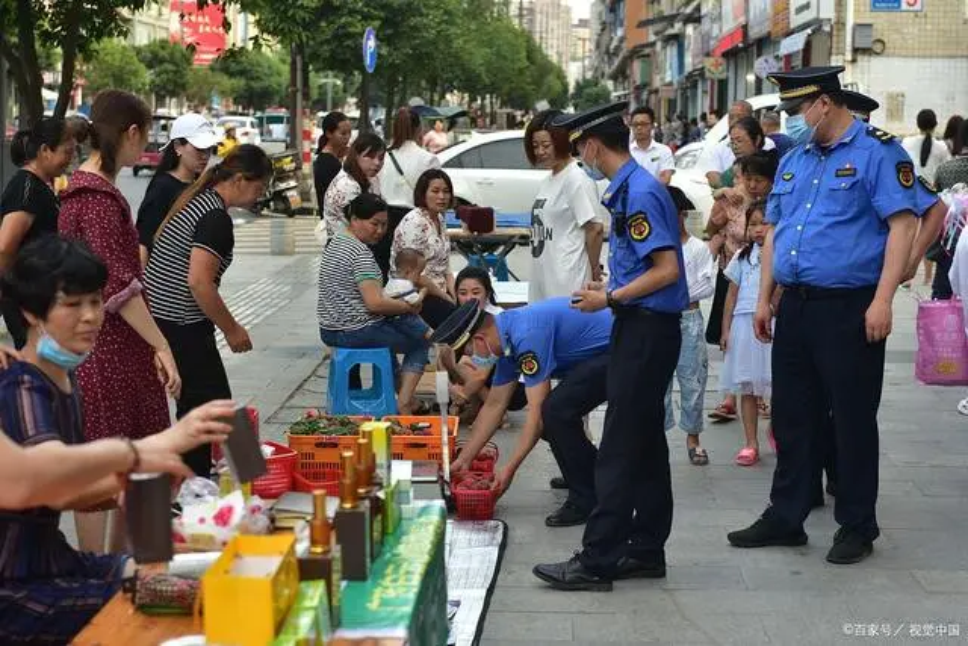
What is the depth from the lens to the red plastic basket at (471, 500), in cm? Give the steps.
Opposite edges: (471, 473), (471, 520)
Physical size across the view ≈ 22.7 cm
Size in the image = 520 - 473 = 47 px
Focal length ≈ 1600 px
Depth = focal length × physical size / size in the image = 1600 × 22.7 / 47 = 772.8 cm
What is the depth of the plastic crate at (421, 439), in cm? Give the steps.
Opposite edges: (384, 419), (459, 420)
Physical size across the view ≈ 37.3 cm
Size in the image = √((459 - 384)² + (420 - 419)²) = 75 px
Depth = focal length × physical size / size in the image = 1600 × 37.3 / 75 = 795.7 cm
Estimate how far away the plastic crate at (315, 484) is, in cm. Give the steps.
Opposite edges: (292, 482), (339, 486)
Physical size across the view ≈ 19.1 cm
Size in the image = √((339 - 292)² + (486 - 482)²) = 47 px
Depth = focal length × physical size / size in the image = 1600 × 19.1 / 47 = 650.2 cm
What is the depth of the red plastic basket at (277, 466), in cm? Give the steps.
Opposite edges: (282, 443), (268, 499)
Physical size across the view ≈ 23.2 cm
Size in the image = √((282 - 268)² + (499 - 443)²) = 58 px
Depth = focal length × physical size / size in the image = 1600 × 23.2 / 58 = 640.0 cm
